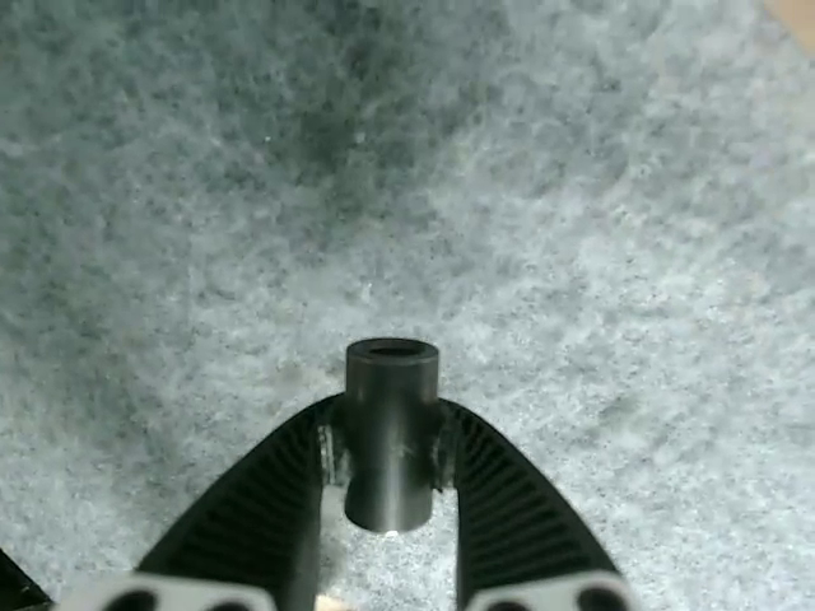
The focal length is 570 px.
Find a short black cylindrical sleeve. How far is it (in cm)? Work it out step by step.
Pixel: (391, 406)
Opposite edges: (388, 339), (388, 531)
Size in the image = 531 - 339 = 192 px
True size ≈ 3.8 cm
Distance from the camera = focal length · true size / size in the image = 570 · 3.8 / 192 = 11.3 cm
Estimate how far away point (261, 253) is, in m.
0.17
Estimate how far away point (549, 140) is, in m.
0.16
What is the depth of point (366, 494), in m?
0.11
